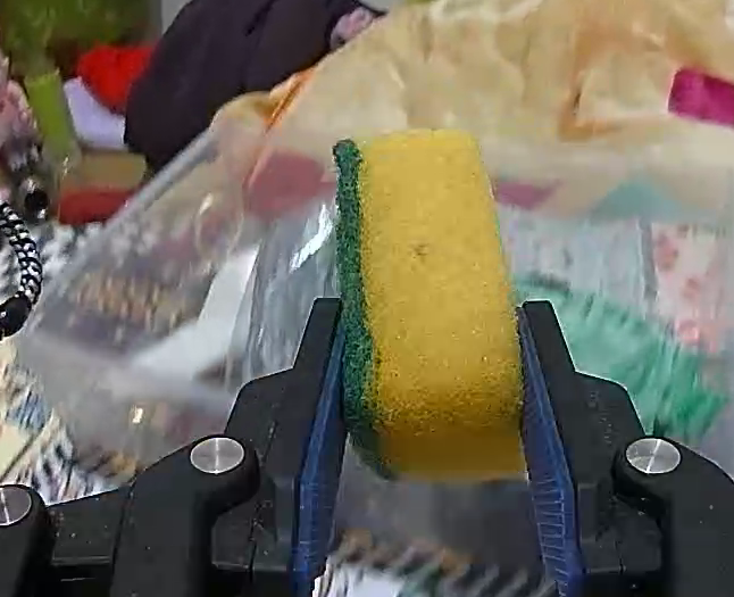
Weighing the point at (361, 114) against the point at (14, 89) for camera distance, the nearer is the point at (361, 114).
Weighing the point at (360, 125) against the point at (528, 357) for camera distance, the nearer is the point at (528, 357).
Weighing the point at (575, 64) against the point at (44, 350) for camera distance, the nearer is the point at (44, 350).
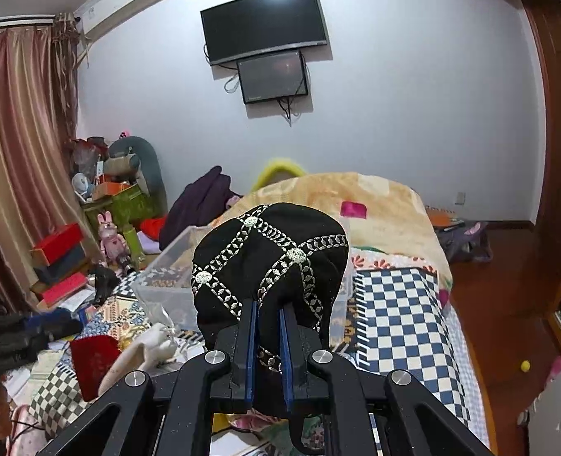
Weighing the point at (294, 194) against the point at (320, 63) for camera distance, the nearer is the point at (294, 194).
